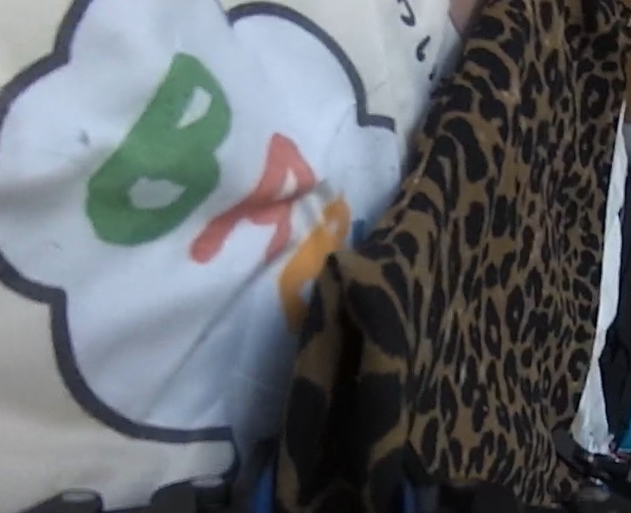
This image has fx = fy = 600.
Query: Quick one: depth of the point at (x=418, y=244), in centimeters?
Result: Looks like 16.6 cm.
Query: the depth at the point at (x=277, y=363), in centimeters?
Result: The point at (x=277, y=363) sits about 16.0 cm away.
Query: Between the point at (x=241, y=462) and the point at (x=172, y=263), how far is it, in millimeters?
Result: That's roughly 57 mm.
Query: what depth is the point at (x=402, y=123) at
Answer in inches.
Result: Estimated at 8.7 in.
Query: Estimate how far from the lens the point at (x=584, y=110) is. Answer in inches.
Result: Maybe 13.4 in.
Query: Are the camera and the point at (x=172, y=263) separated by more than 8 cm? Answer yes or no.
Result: yes
